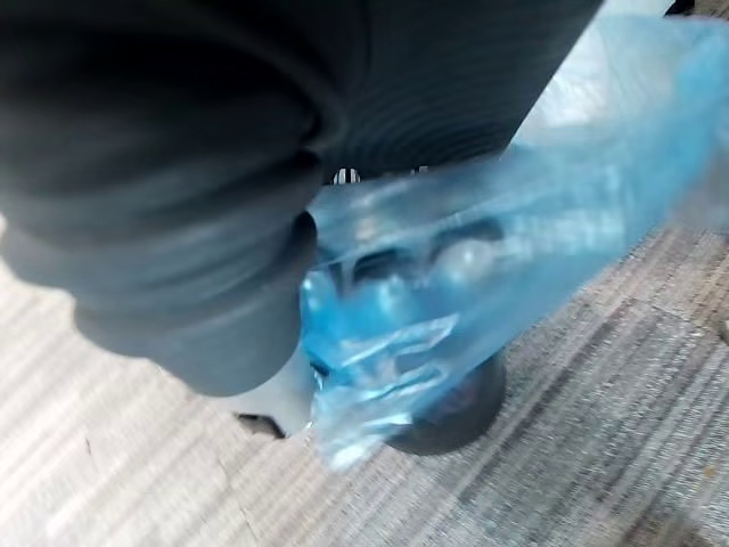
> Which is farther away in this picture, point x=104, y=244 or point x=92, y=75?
Point x=104, y=244
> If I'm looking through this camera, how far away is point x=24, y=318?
93.1 cm
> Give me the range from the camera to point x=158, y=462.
48.9 cm
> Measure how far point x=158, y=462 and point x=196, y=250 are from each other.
52.6 cm
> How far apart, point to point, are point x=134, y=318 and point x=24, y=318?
117.4 cm
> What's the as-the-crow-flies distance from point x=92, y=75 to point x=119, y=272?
4.8 cm
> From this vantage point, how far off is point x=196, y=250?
9.5 cm
